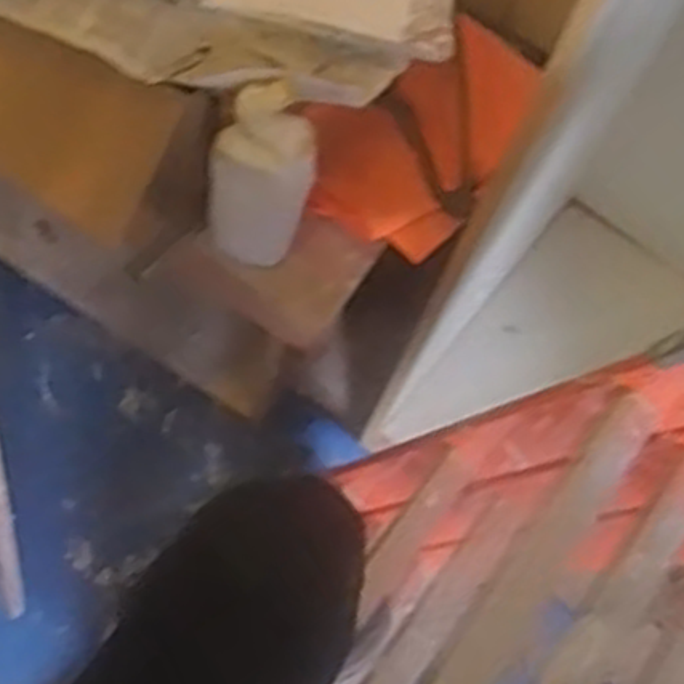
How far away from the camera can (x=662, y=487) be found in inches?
32.28

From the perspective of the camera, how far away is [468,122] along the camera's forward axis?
1243mm

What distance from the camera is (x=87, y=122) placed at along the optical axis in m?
1.090

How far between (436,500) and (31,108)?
555 millimetres

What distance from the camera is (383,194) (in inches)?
48.66

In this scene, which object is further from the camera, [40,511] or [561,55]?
[40,511]

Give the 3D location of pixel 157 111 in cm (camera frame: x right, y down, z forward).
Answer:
(-17.7, -22.2, 106.2)

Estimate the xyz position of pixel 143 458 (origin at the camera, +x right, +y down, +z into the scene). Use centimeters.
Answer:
(-30.9, 18.1, 175.4)

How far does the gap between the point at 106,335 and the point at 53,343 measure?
98 mm

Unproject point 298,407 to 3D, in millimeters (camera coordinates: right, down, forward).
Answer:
(-74, 108, 1901)

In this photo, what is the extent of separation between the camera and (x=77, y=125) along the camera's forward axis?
3.594 ft

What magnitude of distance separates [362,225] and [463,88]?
195 mm

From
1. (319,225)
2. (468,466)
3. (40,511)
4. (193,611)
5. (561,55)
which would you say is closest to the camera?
(193,611)

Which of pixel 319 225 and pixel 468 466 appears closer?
pixel 468 466

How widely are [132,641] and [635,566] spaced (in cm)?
33.6

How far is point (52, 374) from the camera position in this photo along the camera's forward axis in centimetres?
177.6

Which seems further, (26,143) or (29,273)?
(29,273)

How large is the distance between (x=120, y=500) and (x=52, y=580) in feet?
0.503

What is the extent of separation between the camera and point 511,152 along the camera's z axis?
1.081 metres

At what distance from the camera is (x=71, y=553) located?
1.689 m

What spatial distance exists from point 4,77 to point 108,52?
17.7 cm

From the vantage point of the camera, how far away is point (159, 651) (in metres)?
0.667

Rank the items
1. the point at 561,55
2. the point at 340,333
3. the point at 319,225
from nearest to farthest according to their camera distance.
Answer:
1. the point at 561,55
2. the point at 319,225
3. the point at 340,333
